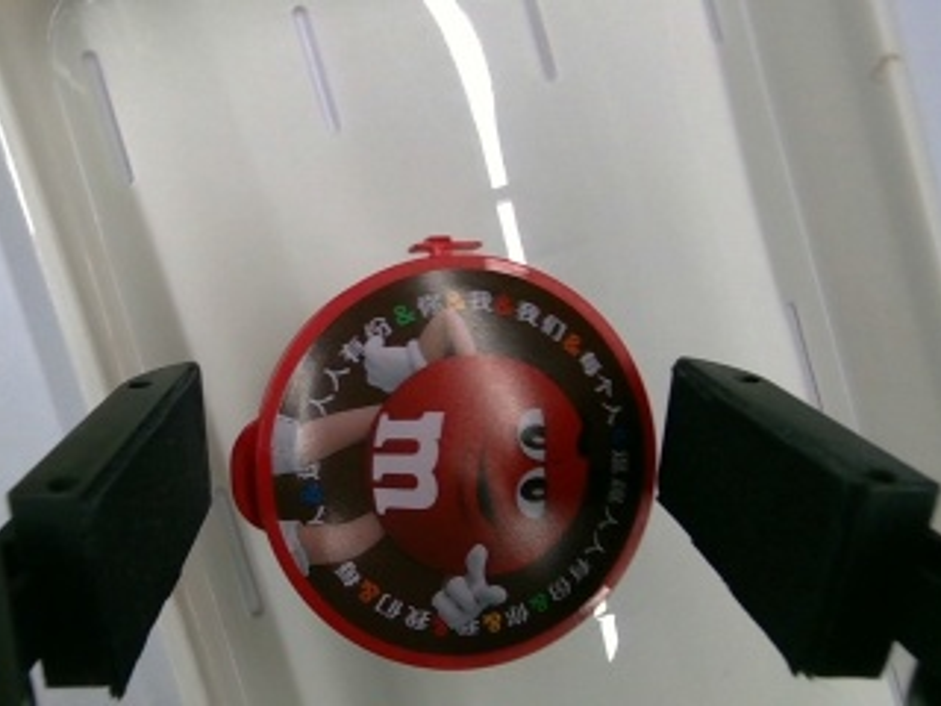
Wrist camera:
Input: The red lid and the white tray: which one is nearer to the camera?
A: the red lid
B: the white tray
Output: A
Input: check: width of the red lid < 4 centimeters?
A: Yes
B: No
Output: B
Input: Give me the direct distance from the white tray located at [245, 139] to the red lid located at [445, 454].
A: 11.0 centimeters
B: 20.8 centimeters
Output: A
